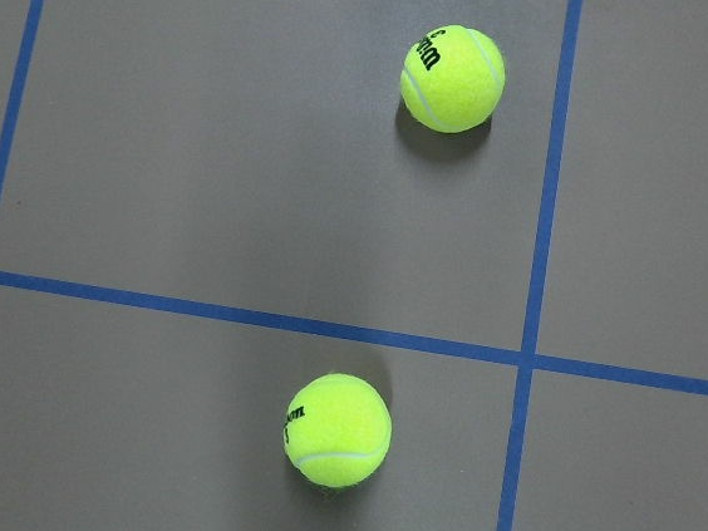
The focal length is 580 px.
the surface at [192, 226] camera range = 42.2 centimetres
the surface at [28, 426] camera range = 41.8 centimetres
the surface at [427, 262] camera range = 41.0 centimetres
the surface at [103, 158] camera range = 42.9 centimetres
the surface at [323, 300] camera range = 41.3 centimetres
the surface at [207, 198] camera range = 42.3 centimetres
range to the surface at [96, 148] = 43.0 centimetres
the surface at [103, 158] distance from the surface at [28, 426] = 20.0 centimetres
